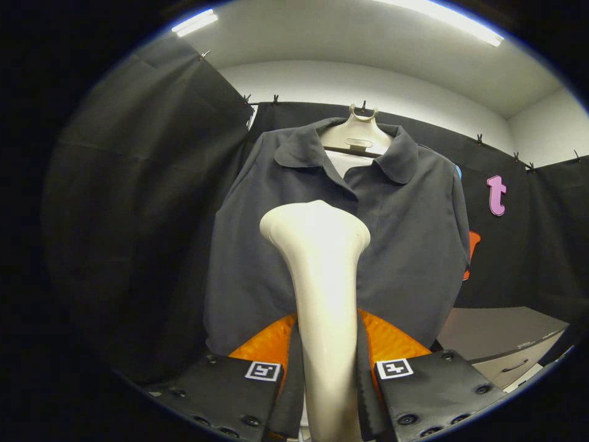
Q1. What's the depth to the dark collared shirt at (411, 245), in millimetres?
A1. The depth is 273 millimetres.

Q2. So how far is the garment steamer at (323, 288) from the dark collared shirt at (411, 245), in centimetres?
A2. 23.2 centimetres or so.

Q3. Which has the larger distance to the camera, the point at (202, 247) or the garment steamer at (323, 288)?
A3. It would be the point at (202, 247).

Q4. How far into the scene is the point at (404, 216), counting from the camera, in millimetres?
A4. Somewhere near 284 millimetres.

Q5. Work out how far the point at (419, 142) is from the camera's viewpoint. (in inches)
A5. Roughly 37.2 inches.

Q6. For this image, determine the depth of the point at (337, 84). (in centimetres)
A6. It's roughly 164.6 centimetres from the lens.

